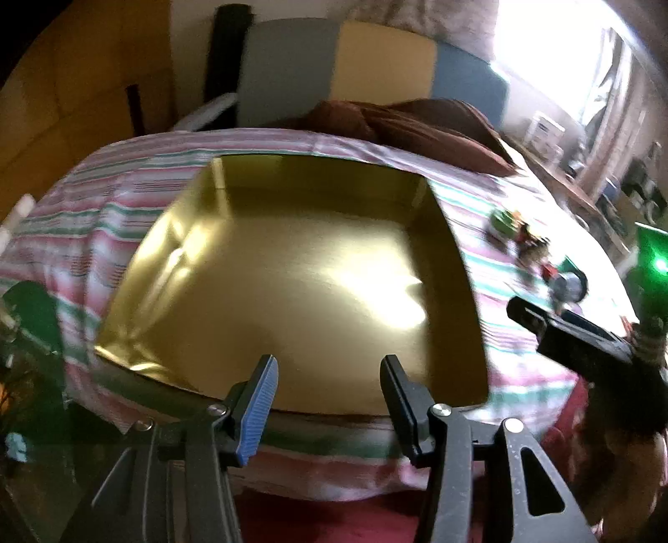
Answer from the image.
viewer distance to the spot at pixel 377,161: 16 inches.
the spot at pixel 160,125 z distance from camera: 35 inches.
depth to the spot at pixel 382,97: 30 inches.
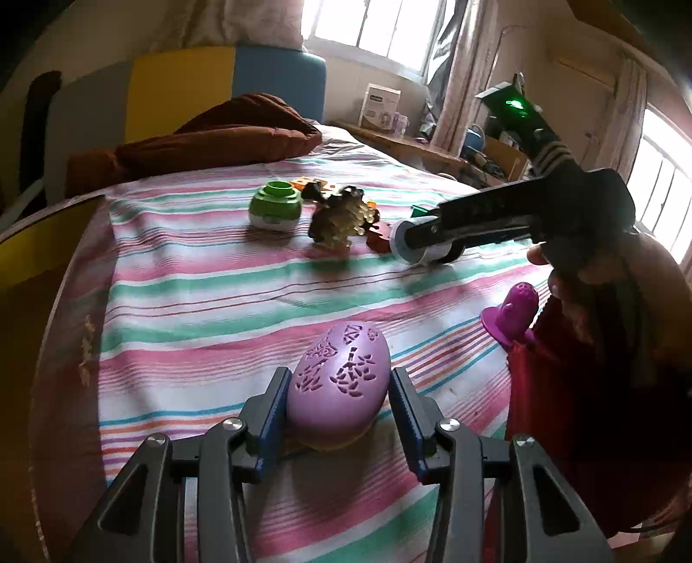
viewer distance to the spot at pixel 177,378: 4 inches.
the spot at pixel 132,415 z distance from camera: 4 inches.
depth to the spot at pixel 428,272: 10 inches.
